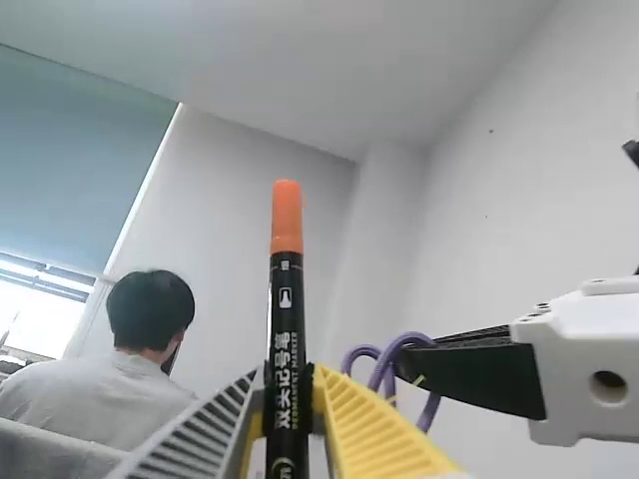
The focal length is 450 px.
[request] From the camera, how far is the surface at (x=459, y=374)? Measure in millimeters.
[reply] The surface at (x=459, y=374) has a depth from the camera of 197 mm.
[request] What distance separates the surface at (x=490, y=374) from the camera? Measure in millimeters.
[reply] From where the picture was taken, the surface at (x=490, y=374) is about 187 mm away.
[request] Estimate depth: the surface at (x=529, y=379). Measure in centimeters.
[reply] From the viewpoint of this photo, the surface at (x=529, y=379) is 17.7 cm away.
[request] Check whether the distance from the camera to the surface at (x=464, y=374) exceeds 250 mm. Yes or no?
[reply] no
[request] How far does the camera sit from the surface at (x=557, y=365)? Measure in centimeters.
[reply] The z-distance from the camera to the surface at (x=557, y=365) is 17.1 cm.
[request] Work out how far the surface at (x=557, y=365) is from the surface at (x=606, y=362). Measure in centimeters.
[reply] The surface at (x=606, y=362) lies at a distance from the surface at (x=557, y=365) of about 1.6 cm.
